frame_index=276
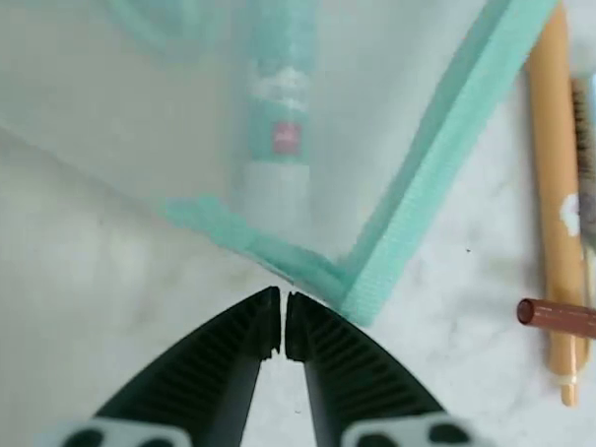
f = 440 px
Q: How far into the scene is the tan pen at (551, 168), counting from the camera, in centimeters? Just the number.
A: 13.7
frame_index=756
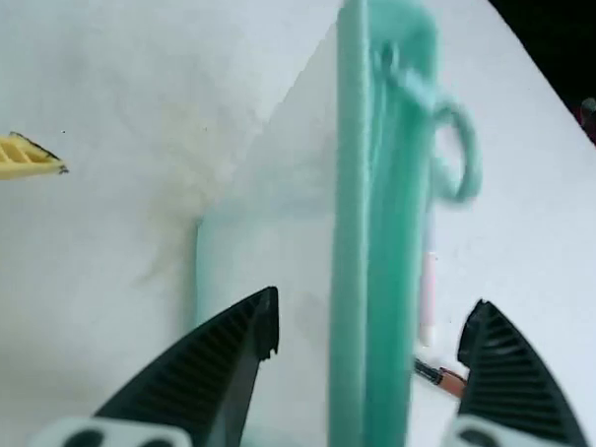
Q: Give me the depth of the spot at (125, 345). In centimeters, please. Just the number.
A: 26.6
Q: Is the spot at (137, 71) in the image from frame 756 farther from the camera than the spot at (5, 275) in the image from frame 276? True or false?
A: True
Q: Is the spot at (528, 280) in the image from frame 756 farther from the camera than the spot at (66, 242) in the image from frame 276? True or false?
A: True
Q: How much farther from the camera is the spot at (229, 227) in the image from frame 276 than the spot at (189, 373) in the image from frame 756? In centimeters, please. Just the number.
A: 5.3
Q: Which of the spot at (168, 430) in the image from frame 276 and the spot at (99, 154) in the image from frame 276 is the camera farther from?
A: spot at (99, 154) in the image from frame 276
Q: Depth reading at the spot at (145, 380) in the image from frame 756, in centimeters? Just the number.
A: 9.1
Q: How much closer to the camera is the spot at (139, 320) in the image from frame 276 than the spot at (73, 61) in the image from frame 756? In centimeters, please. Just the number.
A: 12.1
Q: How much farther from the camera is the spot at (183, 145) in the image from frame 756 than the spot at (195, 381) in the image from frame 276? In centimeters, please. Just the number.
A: 19.6
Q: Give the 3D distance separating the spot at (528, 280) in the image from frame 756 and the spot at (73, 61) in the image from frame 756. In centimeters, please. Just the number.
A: 37.5
